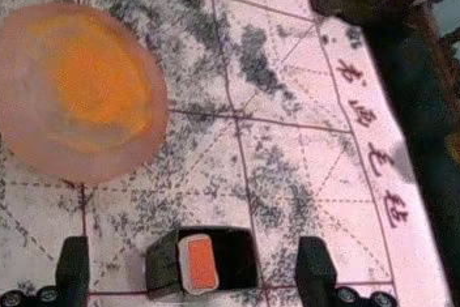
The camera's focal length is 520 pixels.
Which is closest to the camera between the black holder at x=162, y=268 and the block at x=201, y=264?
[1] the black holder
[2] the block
[2] the block

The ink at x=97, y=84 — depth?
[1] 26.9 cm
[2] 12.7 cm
[1] 26.9 cm

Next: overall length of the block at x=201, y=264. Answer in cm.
2.0 cm.

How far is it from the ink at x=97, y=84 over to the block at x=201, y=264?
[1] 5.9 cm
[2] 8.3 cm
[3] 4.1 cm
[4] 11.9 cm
[4] 11.9 cm

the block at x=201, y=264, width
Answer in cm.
1.3 cm.

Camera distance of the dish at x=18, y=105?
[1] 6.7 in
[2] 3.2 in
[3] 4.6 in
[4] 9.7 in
[4] 9.7 in

